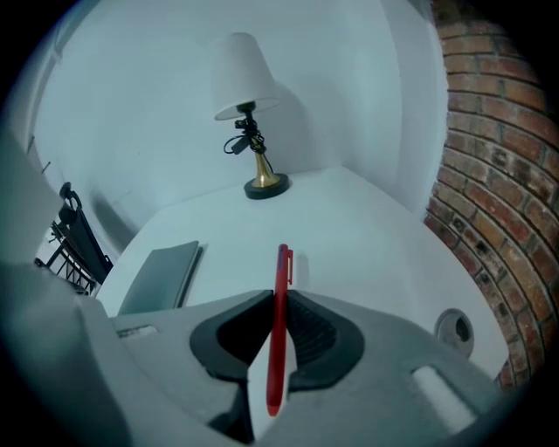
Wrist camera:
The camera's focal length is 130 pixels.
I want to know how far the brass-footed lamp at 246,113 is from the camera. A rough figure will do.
25 centimetres.
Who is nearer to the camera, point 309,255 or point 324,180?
Point 309,255.
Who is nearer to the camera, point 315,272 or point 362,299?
Point 362,299.
